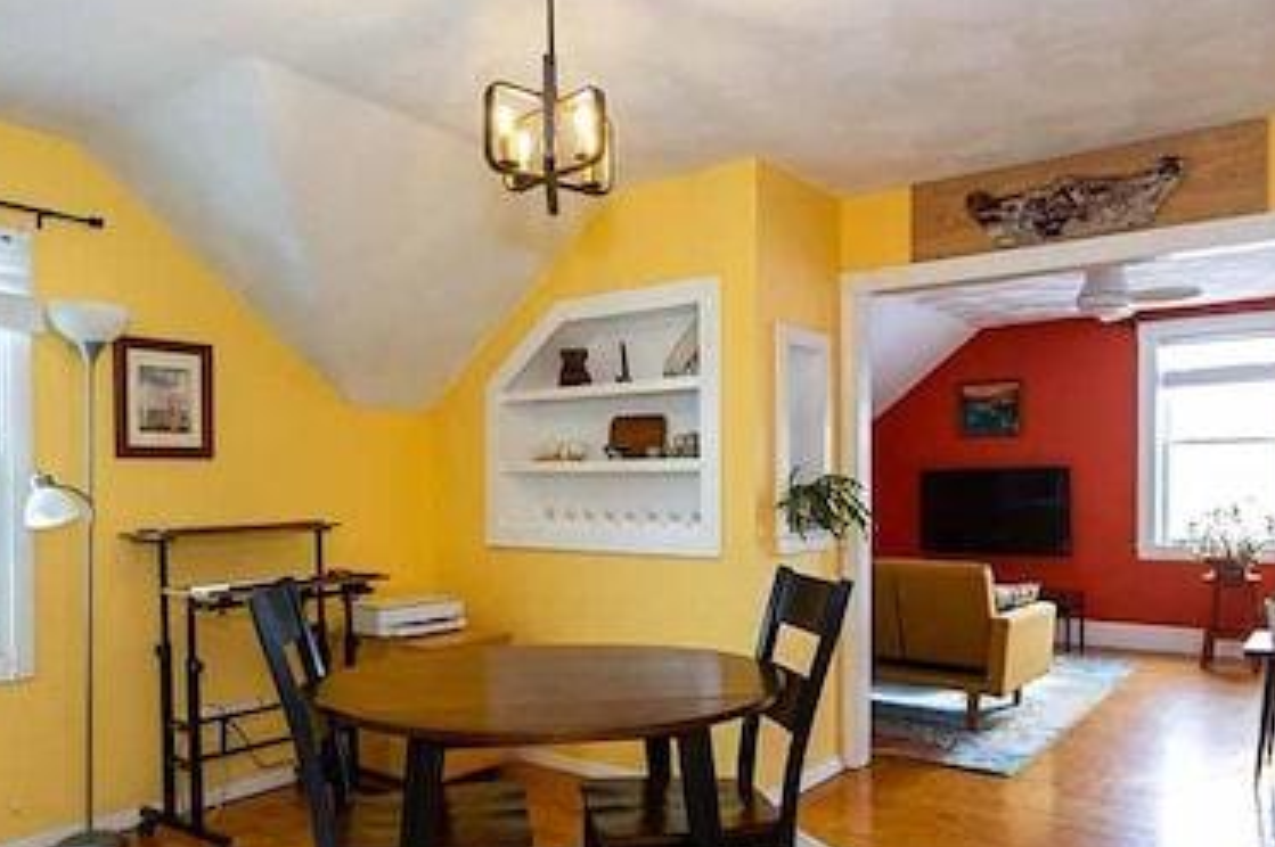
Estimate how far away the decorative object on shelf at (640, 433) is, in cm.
432.4
